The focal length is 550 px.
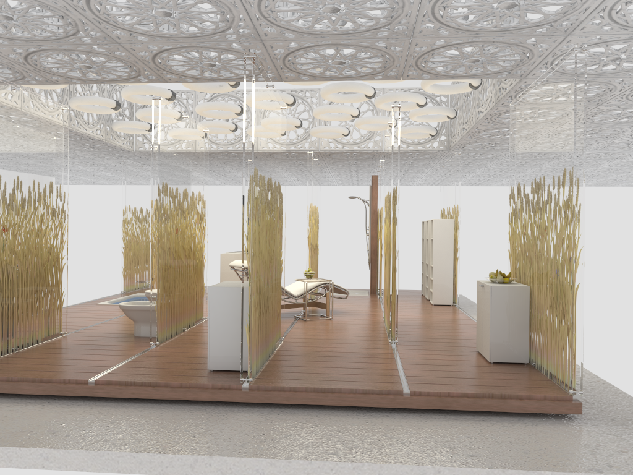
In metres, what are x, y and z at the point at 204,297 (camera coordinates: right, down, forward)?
(-1.51, 0.81, 7.36)

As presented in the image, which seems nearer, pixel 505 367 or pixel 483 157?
pixel 505 367

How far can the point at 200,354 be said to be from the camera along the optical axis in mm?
5377

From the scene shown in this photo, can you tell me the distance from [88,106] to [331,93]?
12.6ft

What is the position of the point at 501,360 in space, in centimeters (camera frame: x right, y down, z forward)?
(171, 114, 508)

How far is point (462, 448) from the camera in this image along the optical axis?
3.48m

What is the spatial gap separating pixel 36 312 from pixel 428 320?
490 centimetres

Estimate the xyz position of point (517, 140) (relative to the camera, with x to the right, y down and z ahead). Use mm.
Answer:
(2037, -985, 5548)

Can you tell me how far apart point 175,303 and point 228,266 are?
445 centimetres

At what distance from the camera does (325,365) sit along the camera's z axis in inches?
196

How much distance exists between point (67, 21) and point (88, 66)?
1.17 metres

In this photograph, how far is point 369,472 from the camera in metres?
3.24

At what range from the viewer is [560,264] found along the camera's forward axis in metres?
4.30

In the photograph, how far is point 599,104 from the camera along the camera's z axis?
664cm

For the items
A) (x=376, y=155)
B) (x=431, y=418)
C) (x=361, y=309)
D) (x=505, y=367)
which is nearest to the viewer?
(x=431, y=418)

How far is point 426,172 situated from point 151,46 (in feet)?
30.1

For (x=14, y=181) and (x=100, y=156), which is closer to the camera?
(x=14, y=181)

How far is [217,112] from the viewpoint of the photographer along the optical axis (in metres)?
8.58

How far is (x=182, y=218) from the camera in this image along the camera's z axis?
21.0 ft

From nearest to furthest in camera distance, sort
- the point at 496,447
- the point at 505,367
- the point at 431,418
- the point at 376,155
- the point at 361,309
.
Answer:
the point at 496,447 < the point at 431,418 < the point at 505,367 < the point at 361,309 < the point at 376,155

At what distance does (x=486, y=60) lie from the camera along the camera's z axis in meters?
5.01

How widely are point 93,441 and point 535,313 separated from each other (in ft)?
12.3
